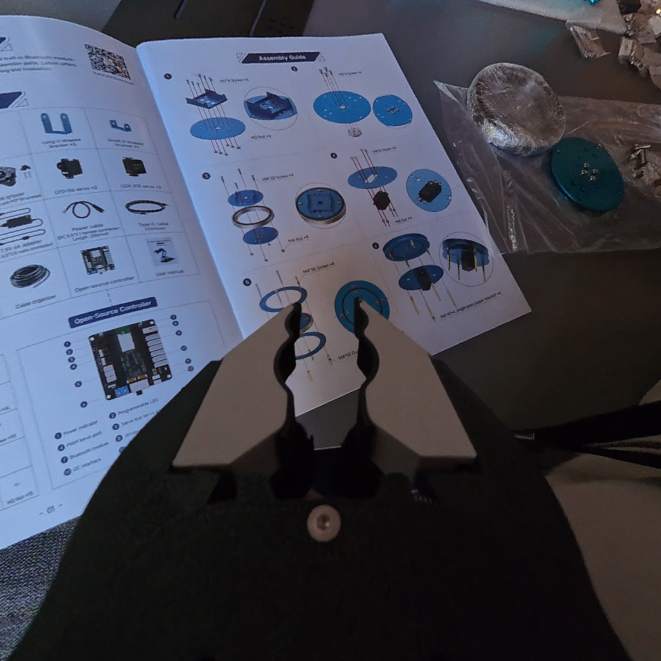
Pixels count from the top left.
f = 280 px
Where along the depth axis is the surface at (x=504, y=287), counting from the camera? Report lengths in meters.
0.218 meters
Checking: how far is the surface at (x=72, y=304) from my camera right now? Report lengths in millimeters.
142 millimeters
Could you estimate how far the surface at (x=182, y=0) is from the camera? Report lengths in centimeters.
22.1 centimeters
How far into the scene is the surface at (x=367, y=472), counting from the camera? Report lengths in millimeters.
168 millimeters
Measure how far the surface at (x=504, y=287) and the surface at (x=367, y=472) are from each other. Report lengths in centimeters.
17.4 centimeters
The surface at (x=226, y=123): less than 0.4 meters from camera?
yes
